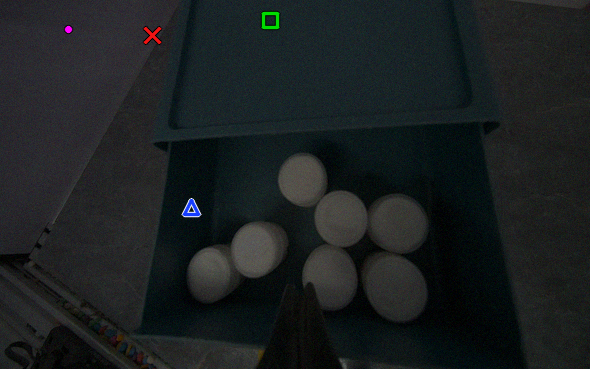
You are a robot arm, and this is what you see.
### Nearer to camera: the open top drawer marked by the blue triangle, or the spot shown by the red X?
The open top drawer marked by the blue triangle.

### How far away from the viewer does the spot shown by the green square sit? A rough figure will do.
Approximately 13 cm.

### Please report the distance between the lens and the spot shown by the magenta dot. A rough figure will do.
Approximately 39 cm.

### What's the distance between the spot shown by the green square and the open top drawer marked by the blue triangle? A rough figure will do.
Approximately 13 cm.

